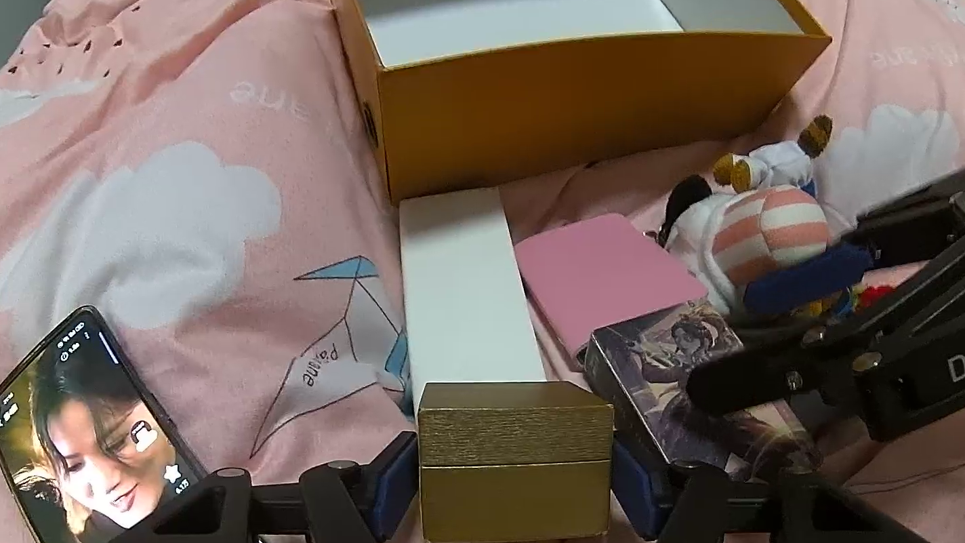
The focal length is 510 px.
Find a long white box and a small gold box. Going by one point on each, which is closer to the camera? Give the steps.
Long white box: pixel (467, 290), depth: about 25.2 cm
Small gold box: pixel (516, 466), depth: about 12.9 cm
Comparison: 12.9 < 25.2
Closer to the camera: small gold box
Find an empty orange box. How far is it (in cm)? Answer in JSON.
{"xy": [585, 92], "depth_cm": 24.2}
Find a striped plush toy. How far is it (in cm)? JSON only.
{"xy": [768, 235], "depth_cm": 20.8}
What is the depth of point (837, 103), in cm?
29.2
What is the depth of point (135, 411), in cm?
13.2
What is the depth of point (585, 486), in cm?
13.1
